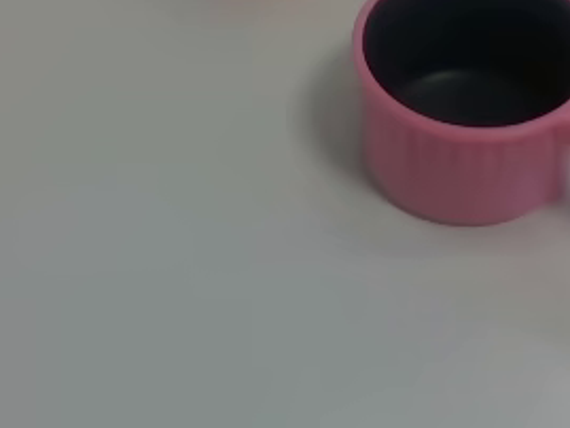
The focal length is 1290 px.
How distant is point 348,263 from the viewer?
459mm

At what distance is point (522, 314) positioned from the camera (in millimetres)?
442

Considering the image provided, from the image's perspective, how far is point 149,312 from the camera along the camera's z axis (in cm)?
44.9

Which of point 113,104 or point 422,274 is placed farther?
point 113,104

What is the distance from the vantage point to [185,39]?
53.5 centimetres

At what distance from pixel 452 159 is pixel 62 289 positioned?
0.468 ft

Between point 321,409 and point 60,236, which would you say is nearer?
point 321,409

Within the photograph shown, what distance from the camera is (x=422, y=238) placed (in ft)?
1.525

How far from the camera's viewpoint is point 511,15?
47.7 cm

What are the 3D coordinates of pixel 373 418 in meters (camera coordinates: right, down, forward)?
(0.029, 0.067, 0.419)

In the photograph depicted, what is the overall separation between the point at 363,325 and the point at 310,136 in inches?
3.55

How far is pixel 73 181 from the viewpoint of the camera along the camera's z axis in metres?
0.489

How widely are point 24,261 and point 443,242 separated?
0.149 meters

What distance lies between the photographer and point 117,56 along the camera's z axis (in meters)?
0.530

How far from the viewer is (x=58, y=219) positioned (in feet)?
1.566

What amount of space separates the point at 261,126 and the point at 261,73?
0.029 meters

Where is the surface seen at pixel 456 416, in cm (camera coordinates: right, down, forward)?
(5.6, 6.6, 41.8)

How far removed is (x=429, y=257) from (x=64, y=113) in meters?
0.155

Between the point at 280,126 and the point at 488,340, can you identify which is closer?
the point at 488,340

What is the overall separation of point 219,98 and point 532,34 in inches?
4.91

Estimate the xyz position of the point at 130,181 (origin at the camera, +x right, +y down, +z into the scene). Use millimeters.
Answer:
(-57, -12, 488)
